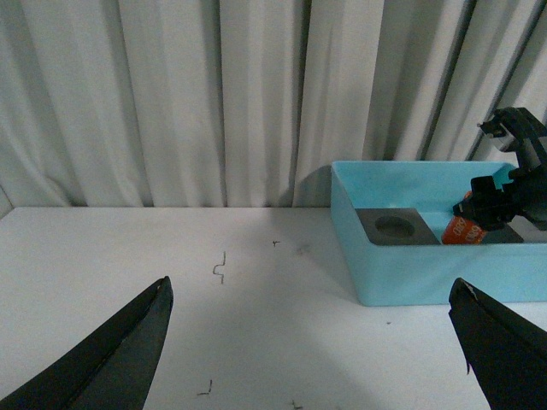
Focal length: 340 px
Tell me whether the blue box at column 410, row 273 sits left of the fingers.
No
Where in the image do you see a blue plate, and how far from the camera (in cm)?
No blue plate in this image
